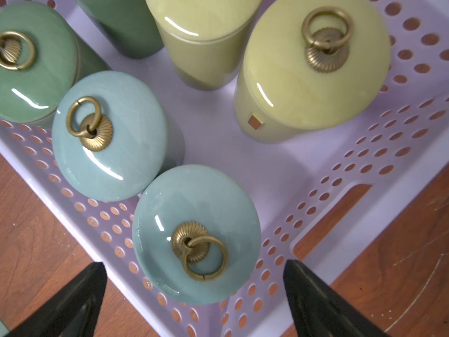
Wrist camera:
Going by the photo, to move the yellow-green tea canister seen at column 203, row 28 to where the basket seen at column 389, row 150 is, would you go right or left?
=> right
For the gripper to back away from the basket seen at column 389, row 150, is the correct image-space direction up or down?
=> down
